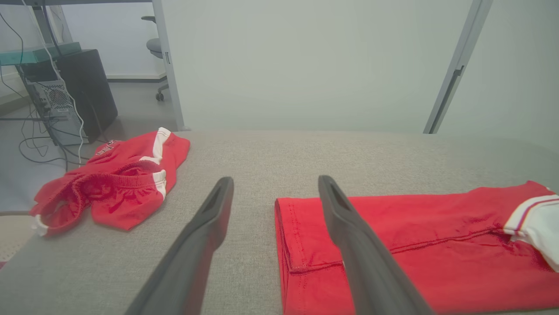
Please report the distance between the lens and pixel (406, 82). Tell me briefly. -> 75.6 cm, roughly.
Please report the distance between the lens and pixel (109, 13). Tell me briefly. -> Roughly 219.6 cm.
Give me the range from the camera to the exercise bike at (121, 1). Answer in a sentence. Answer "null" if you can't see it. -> null
